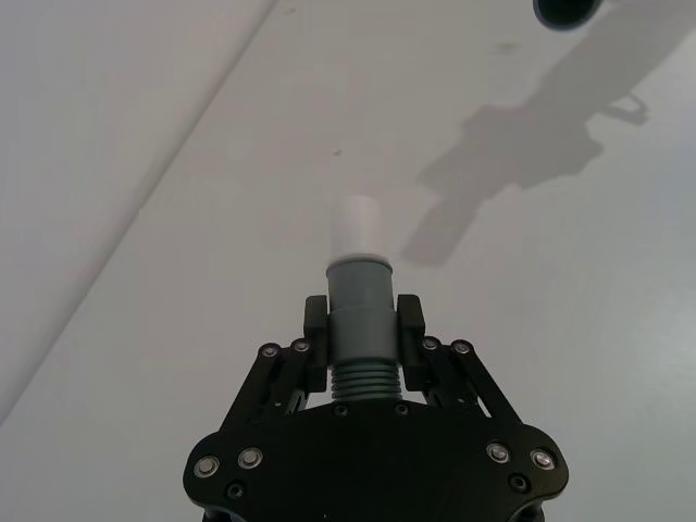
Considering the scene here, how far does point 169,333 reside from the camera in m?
0.280

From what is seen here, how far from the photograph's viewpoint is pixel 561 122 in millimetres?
303

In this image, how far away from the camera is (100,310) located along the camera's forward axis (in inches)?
11.80

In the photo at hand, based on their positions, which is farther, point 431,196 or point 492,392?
point 431,196

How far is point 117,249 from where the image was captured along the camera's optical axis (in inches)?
12.99

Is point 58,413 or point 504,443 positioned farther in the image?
point 58,413

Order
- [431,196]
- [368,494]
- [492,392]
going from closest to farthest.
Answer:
1. [368,494]
2. [492,392]
3. [431,196]

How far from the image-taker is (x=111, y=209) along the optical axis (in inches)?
13.50

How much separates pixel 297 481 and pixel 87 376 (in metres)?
0.235

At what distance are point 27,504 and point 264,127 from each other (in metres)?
0.313

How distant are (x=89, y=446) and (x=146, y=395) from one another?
0.131ft

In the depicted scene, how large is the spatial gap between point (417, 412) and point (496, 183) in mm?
223

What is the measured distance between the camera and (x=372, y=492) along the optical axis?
0.310 feet

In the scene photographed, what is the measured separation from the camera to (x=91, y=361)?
0.278 m

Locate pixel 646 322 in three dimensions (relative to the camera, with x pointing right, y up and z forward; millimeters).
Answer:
(157, -31, 222)

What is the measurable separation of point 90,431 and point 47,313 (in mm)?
101

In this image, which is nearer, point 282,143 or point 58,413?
point 58,413

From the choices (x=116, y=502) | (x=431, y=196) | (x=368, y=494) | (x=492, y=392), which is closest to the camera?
(x=368, y=494)

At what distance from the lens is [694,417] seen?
0.640 ft

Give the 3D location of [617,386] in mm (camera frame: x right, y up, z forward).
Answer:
(133, -61, 209)

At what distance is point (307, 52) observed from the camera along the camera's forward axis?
43.6 centimetres

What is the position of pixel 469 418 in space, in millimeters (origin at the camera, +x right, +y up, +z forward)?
(32, -41, 112)

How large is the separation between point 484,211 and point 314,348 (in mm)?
188
